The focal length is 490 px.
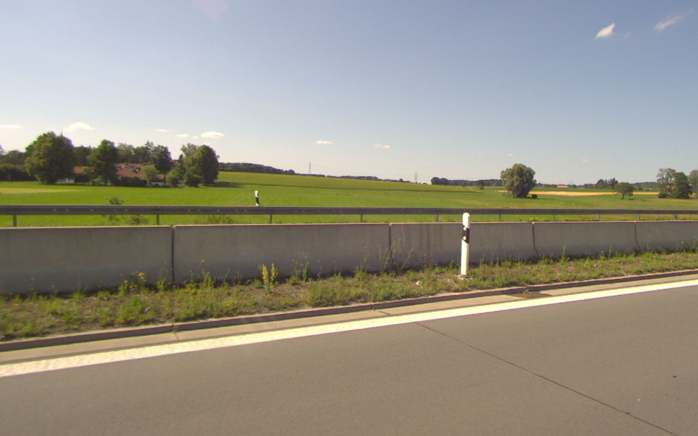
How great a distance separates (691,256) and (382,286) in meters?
8.43

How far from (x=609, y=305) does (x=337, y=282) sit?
3.78 meters

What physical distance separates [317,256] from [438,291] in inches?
78.5

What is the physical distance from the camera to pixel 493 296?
285 inches

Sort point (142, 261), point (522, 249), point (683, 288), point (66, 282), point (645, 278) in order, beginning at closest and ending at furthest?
1. point (66, 282)
2. point (142, 261)
3. point (683, 288)
4. point (645, 278)
5. point (522, 249)

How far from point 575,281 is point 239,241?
19.4 feet

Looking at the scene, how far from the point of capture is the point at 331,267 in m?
7.88

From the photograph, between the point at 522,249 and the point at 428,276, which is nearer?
the point at 428,276

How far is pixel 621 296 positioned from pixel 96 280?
738 cm

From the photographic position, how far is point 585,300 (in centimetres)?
687

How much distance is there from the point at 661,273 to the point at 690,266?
1445 millimetres

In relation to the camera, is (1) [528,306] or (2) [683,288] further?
(2) [683,288]

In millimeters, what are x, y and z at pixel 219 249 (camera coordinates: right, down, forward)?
(-1869, 436, 7358)

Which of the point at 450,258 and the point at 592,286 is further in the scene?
the point at 450,258

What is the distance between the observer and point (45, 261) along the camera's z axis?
6.44m

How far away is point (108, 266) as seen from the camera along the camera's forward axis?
6.70 m

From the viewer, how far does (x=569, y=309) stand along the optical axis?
20.5 feet

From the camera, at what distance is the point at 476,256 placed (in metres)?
8.67

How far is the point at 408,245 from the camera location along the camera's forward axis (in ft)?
28.5

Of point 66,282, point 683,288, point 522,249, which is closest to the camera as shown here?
point 66,282

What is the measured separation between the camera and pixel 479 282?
783 centimetres

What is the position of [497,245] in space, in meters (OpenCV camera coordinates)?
(2.99, 0.53, 9.63)

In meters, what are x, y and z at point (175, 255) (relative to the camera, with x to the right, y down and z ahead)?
(-2.40, 0.50, 7.08)
